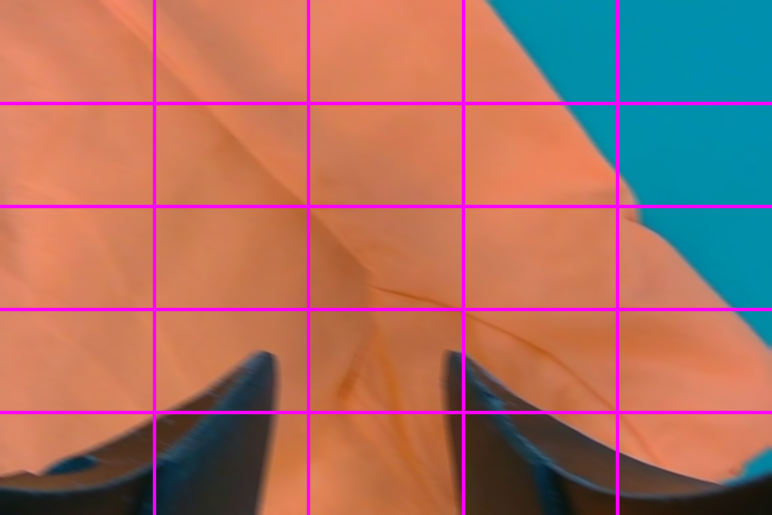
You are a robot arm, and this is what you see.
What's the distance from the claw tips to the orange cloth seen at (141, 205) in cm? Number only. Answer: 11.1
